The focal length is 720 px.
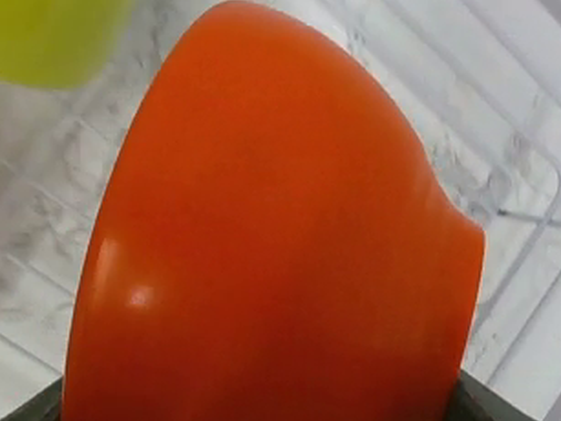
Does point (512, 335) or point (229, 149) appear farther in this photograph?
point (512, 335)

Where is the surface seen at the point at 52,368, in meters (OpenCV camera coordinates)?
(-0.103, 0.071, 0.315)

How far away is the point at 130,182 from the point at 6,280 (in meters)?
0.234

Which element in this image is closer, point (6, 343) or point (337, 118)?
point (337, 118)

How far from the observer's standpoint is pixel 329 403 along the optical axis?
0.107 m

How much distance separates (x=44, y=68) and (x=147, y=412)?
152 millimetres

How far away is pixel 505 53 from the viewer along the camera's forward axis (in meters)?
0.382

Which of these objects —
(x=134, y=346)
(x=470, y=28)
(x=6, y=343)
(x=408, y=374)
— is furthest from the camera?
(x=470, y=28)

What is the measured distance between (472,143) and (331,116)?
0.281 metres

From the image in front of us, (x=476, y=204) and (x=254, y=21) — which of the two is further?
(x=476, y=204)

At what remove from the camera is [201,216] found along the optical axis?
9.9 cm

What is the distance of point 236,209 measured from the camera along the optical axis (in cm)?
10.1

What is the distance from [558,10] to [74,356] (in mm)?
364

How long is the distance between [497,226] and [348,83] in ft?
0.942

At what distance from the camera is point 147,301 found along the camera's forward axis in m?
0.096

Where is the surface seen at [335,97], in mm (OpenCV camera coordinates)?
(9, -18, 115)

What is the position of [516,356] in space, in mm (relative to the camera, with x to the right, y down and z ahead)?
(132, 81, 394)

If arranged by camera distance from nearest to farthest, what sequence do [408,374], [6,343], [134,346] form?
[134,346], [408,374], [6,343]

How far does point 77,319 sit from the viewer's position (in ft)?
0.319

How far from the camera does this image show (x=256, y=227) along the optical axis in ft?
0.331

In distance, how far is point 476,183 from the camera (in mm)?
379

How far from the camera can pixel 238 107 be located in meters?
0.106
